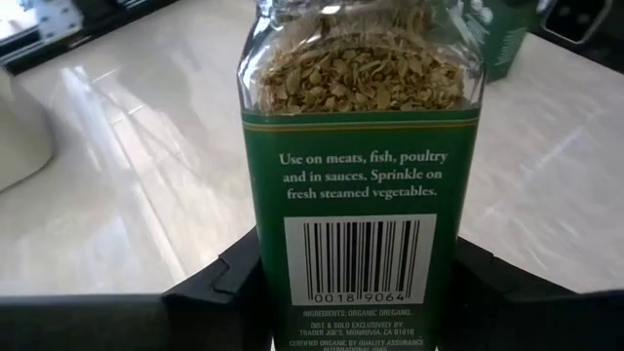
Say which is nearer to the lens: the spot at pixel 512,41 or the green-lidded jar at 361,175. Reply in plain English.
The nearer one is the green-lidded jar at 361,175.
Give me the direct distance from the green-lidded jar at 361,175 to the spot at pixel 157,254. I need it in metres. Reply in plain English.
About 0.236 m apart.
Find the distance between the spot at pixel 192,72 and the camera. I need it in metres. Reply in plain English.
I'd estimate 0.363 m.
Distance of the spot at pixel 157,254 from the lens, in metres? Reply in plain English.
Maybe 0.244 m.
